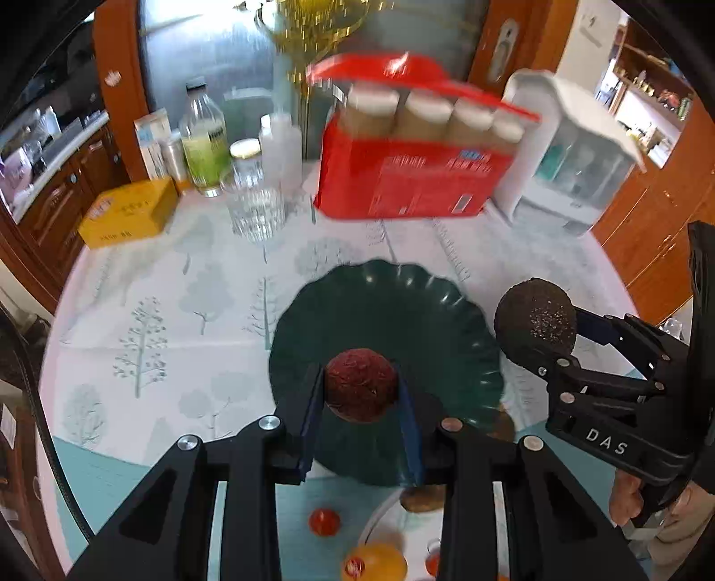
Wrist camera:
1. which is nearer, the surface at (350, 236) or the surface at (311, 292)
the surface at (311, 292)
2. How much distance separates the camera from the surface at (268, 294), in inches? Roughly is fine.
about 12 inches
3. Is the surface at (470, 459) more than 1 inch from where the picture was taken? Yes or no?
yes
